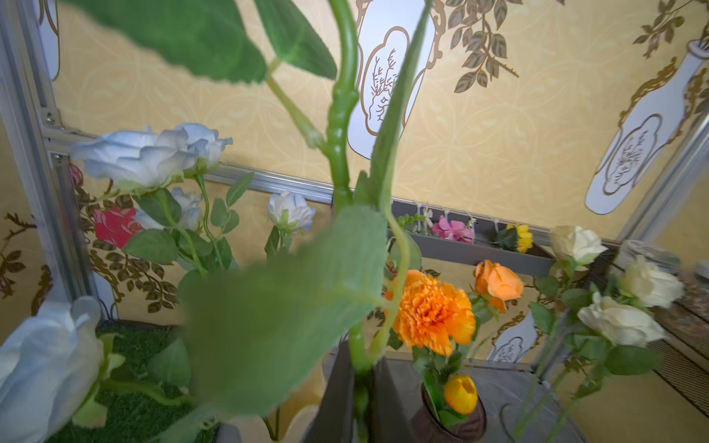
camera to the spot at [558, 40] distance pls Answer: Around 43.7 cm.
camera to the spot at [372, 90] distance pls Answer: Around 44.2 cm.
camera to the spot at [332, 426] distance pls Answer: Around 6.1 cm.
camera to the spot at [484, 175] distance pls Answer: Around 52.5 cm.
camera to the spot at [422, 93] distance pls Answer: Around 45.3 cm.
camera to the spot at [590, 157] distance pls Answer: Around 52.6 cm.
